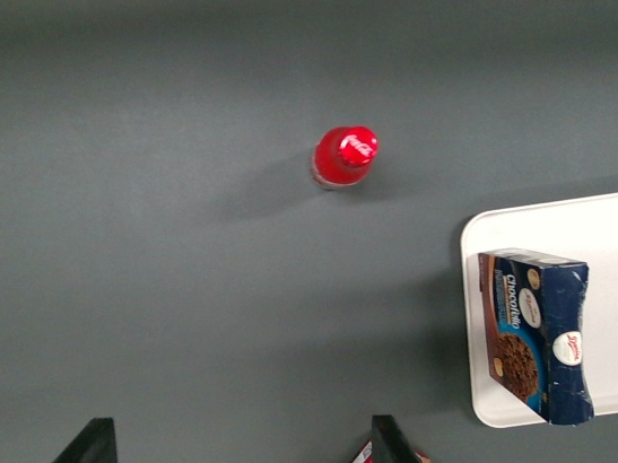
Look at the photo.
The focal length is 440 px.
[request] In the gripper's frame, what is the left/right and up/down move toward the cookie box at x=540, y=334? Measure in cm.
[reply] 24.9cm to the right, 3.5cm down
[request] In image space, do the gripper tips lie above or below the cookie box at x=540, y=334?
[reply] Below
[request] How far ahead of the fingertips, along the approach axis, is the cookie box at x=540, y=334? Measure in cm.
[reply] Around 21.5cm
